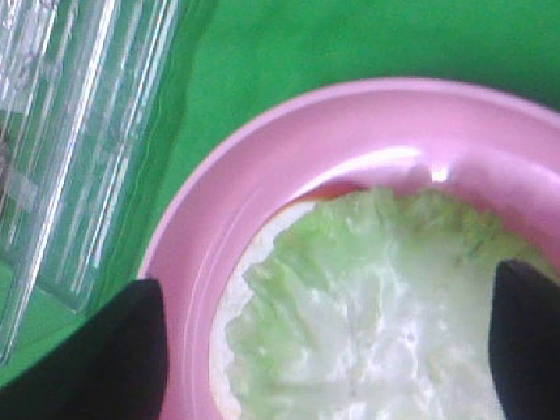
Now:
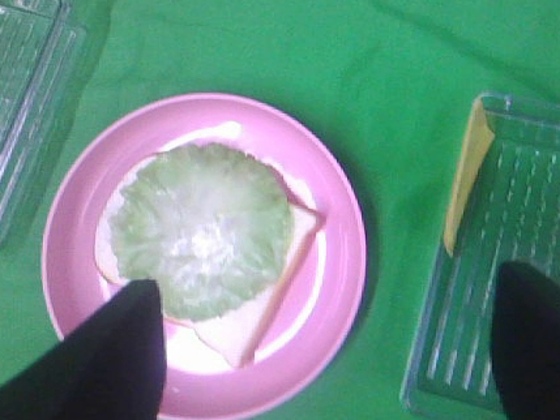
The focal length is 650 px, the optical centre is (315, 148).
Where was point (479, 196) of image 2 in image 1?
out of view
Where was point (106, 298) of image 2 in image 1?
out of view
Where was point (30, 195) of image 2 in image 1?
[124, 230]
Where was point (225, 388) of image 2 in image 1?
out of view
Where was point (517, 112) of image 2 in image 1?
out of view
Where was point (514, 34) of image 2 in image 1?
out of view
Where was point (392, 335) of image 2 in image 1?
out of view
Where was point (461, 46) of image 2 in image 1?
out of view
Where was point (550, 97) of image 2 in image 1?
out of view
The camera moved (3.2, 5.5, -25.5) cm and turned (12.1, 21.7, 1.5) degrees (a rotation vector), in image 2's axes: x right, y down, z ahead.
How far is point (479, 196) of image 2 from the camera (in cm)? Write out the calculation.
In image 1: out of view, so can't triangulate
Depth by eye: about 43.4 cm
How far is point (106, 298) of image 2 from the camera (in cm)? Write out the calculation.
In image 1: out of view, so can't triangulate
Depth by eye: about 43.6 cm
